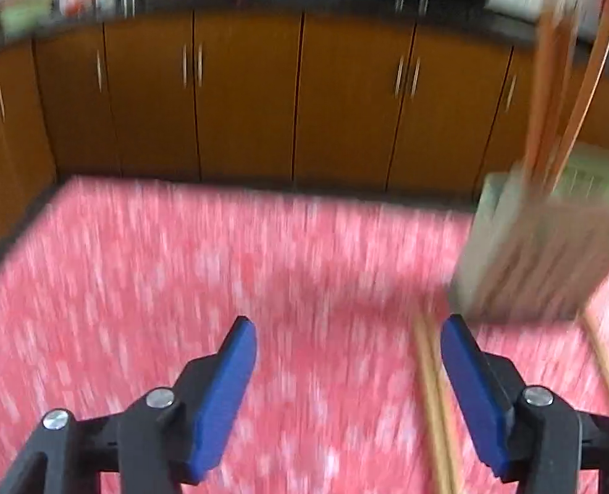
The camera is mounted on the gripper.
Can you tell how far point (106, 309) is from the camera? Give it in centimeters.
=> 28.6
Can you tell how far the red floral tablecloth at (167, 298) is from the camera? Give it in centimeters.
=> 30.1
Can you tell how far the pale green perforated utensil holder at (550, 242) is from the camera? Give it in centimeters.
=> 21.3
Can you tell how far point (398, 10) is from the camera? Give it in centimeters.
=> 109.3
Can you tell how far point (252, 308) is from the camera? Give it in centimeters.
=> 30.0
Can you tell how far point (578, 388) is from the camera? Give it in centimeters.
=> 23.5
